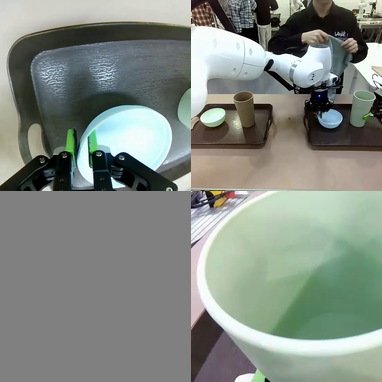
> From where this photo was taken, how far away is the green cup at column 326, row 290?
~13.9 centimeters
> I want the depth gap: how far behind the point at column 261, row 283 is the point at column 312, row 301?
~2.6 centimeters
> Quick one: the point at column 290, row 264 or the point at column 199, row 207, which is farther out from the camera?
The point at column 199, row 207
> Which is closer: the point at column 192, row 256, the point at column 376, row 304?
The point at column 376, row 304
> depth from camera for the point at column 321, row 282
~13.6 centimeters
